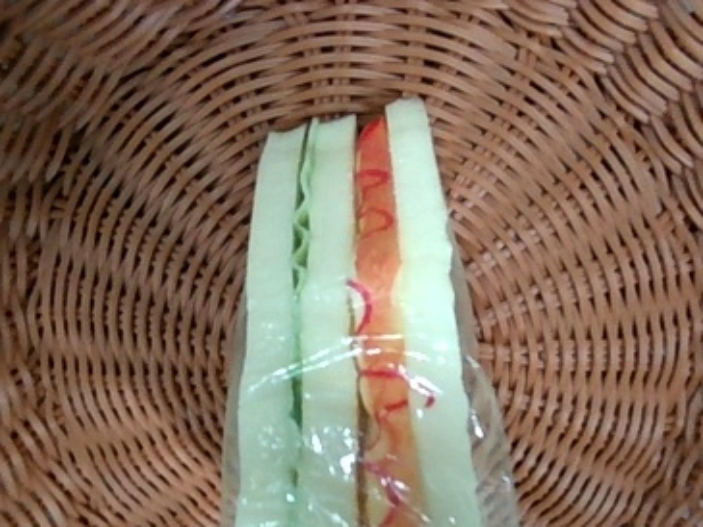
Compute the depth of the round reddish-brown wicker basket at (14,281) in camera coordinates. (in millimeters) 242 millimeters.
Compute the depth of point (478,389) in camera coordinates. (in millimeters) 160 millimeters.
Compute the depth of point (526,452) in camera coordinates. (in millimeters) 242 millimeters.
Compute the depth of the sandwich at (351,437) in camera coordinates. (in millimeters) 146 millimeters.
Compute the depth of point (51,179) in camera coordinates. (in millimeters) 236 millimeters.
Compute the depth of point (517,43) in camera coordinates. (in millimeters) 221 millimeters.
